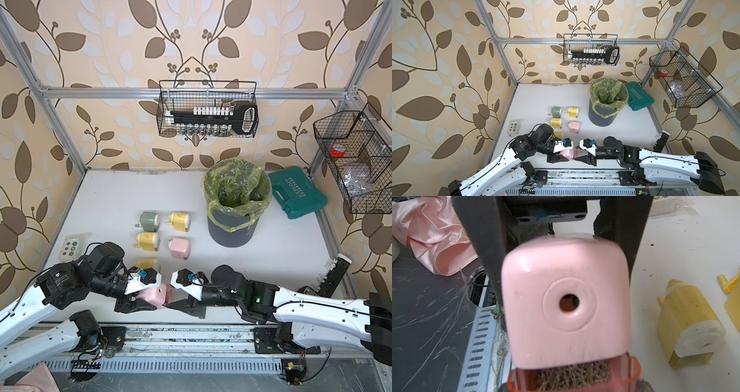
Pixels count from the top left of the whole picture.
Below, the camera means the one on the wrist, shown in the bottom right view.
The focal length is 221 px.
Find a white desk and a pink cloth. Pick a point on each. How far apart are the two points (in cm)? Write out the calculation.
White desk: pixel (732, 222), depth ~ 46.7 cm
Pink cloth: pixel (428, 232), depth ~ 47.6 cm
Gap in the image plane ~ 64.9 cm
Depth gap = 47.6 - 46.7 = 0.9 cm
Total distance = sqrt(gap in the image plane**2 + depth gap**2) = sqrt(64.9**2 + 0.9**2) = 64.9 cm
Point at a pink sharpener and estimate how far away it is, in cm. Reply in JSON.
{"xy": [566, 304], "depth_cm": 9.1}
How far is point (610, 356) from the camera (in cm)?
9.1
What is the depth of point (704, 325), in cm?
23.2
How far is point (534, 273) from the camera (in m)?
0.086
